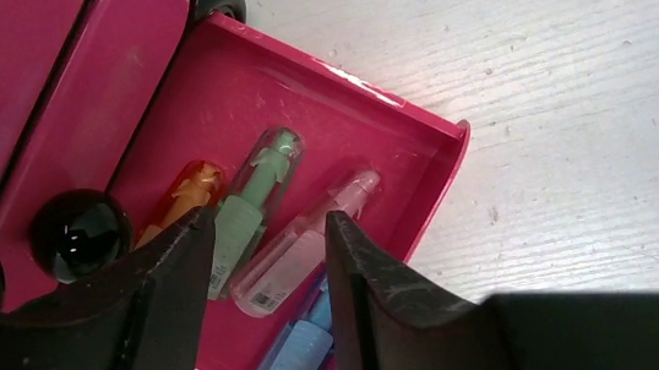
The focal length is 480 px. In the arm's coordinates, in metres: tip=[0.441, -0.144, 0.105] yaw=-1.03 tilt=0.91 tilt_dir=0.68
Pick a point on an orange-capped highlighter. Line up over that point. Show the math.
Orange-capped highlighter: at (197, 186)
Spot straight below the gripper: (302, 204)
Error right in the image ≈ -0.045 m
Error up in the image ≈ 0.008 m
Image right, in the arm's axes = (cos(yaw), sin(yaw)) = (cos(-1.03), sin(-1.03)) = (0.515, -0.857)
Image up, in the arm's axes = (-sin(yaw), cos(yaw)) = (0.857, 0.515)
Move = error right * image right + error up * image up = -0.045 * (0.515, -0.857) + 0.008 * (0.857, 0.515) = (-0.016, 0.043) m
New position = tip + move = (0.441, -0.144) + (-0.016, 0.043) = (0.425, -0.101) m
Distance to move = sqrt((-0.016)^2 + 0.043^2) = 0.046 m
Lined up before moving (within 0.02 m)? 0.046 >= 0.02, so no
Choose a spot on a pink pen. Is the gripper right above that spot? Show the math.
Pink pen: at (295, 252)
Spot straight below the gripper: (302, 204)
Error right in the image ≈ -0.001 m
Error up in the image ≈ -0.021 m
Image right, in the arm's axes = (cos(yaw), sin(yaw)) = (cos(-1.03), sin(-1.03)) = (0.515, -0.857)
Image up, in the arm's axes = (-sin(yaw), cos(yaw)) = (0.857, 0.515)
Move = error right * image right + error up * image up = -0.001 * (0.515, -0.857) + (-0.021) * (0.857, 0.515) = (-0.019, -0.010) m
New position = tip + move = (0.441, -0.144) + (-0.019, -0.010) = (0.422, -0.154) m
Distance to move = sqrt((-0.019)^2 + (-0.010)^2) = 0.021 m
Lined up (within 0.02 m)? 0.021 >= 0.02, so no
